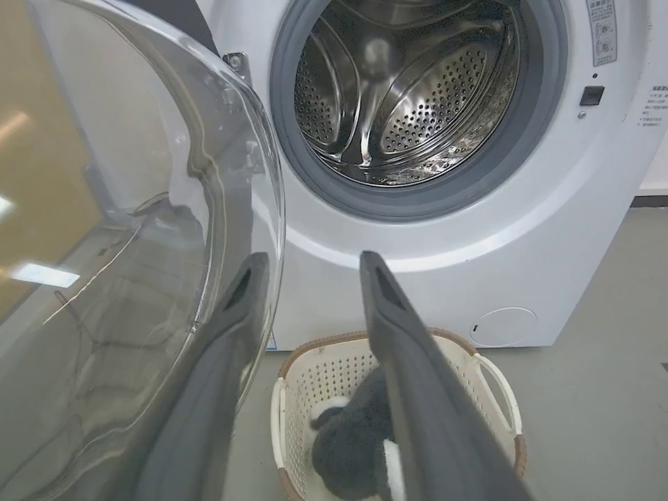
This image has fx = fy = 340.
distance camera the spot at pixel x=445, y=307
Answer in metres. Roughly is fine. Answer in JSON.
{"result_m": 0.58}
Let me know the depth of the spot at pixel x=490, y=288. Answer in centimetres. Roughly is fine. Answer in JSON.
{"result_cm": 55}
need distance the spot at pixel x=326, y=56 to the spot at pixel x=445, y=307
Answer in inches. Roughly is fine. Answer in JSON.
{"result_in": 22}
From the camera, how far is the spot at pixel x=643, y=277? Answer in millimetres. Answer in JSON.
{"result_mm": 820}
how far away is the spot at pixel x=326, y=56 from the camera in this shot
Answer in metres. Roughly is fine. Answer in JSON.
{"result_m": 0.69}
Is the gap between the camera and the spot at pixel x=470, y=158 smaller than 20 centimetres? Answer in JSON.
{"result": false}
